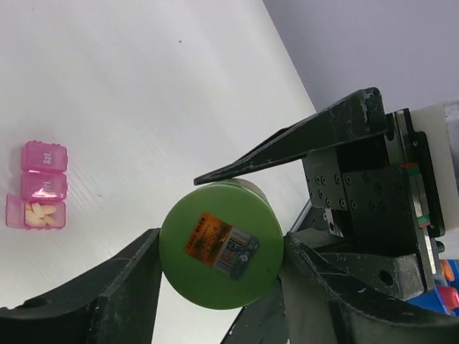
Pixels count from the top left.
Query: Would the green plastic bottle go between two walls 32 millimetres apart?
Result: No
Query: Range to the pink pill box at (x=41, y=157)? No need to be exact. Write numbers in words.
Result: Three hundred thirty-four millimetres
Query: will need to grip the pink pill box at (x=41, y=157), how wide is it
No need to be exact. Write numbers in words.
Result: Twenty-eight millimetres
